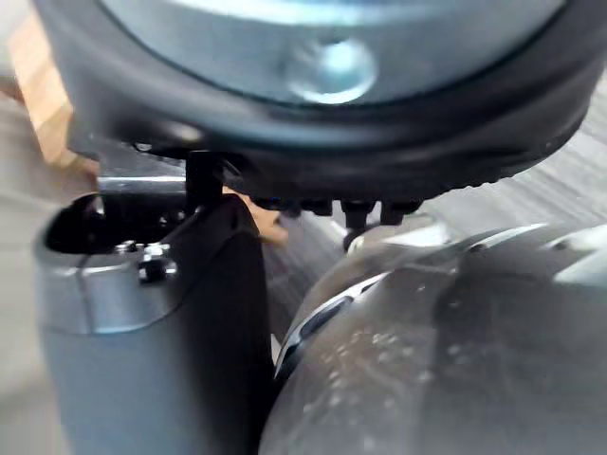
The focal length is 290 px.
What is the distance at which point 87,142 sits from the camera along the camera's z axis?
0.062 m

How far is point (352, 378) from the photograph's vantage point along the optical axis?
0.075 meters

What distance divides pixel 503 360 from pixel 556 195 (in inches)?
23.99

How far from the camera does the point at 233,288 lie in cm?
6.2

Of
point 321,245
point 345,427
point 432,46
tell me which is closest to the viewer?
point 432,46

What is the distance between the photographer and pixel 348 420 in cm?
6.6

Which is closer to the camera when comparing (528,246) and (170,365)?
(170,365)

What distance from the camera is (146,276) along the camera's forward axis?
4.7 centimetres

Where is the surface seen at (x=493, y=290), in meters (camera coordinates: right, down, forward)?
(0.054, 0.017, 0.083)

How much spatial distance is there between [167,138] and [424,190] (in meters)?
0.061

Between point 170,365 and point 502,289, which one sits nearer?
point 170,365

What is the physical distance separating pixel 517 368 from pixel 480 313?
0.70 inches

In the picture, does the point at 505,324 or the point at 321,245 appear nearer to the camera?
the point at 505,324

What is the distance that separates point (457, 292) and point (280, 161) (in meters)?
0.068

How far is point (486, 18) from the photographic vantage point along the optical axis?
0.137 ft

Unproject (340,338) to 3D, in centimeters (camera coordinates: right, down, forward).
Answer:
(1.0, 3.5, 9.2)

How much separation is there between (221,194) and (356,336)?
0.195 feet

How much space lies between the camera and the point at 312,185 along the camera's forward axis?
7.1 cm

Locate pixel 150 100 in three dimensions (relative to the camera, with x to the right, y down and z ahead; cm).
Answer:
(-2.8, -2.3, 5.0)

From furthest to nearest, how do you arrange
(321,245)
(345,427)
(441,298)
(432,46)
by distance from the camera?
(321,245) > (441,298) > (345,427) > (432,46)

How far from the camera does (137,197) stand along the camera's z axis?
59 mm

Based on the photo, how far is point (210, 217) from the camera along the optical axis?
5.7cm

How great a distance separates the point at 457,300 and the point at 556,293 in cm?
2.3
